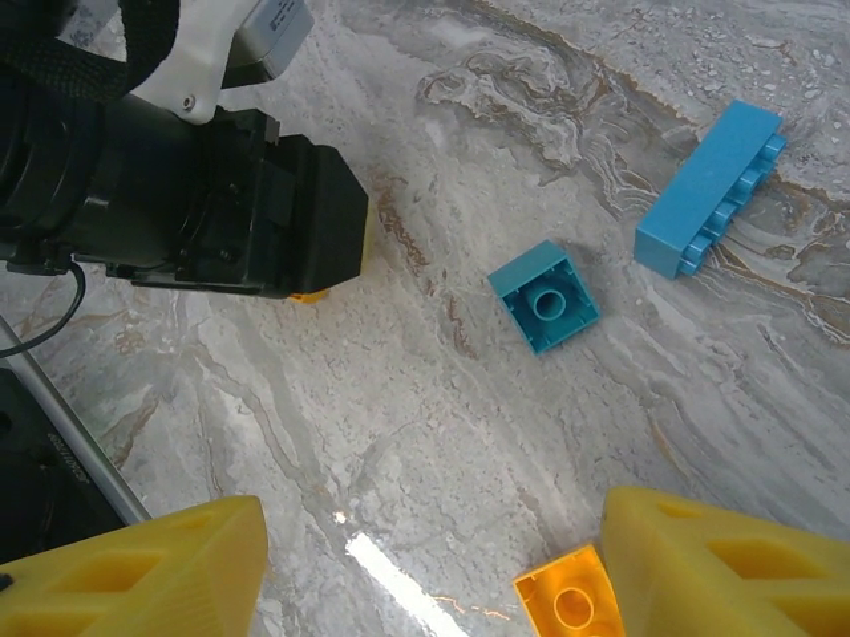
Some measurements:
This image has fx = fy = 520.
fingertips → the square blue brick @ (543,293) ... 13.1 cm.
